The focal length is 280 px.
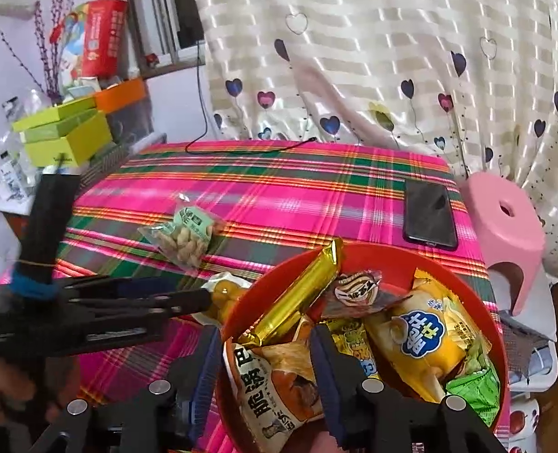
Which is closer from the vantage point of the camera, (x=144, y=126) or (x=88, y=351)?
(x=88, y=351)

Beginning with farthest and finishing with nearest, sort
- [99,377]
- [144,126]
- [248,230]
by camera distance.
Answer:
[144,126] → [248,230] → [99,377]

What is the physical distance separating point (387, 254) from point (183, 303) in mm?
182

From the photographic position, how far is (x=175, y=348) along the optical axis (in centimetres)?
23.8

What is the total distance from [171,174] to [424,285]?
1.675 ft

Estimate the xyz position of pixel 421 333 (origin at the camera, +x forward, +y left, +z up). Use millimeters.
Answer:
(167, -99, -70)

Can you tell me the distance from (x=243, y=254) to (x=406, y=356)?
0.731 feet

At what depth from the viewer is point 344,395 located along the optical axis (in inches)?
2.80

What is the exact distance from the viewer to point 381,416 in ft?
0.192

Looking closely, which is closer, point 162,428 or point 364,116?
point 162,428

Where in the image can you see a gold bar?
(296,295)

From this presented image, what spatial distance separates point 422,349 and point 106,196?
0.602 metres

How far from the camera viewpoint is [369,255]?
25.5cm

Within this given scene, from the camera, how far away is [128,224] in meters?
0.418

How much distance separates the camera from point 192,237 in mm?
323

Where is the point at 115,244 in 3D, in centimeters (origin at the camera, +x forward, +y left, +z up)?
(37.9, 24.7, -2.2)

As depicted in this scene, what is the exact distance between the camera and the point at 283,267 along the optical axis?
9.41 inches

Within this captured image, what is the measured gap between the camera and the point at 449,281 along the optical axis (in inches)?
8.44
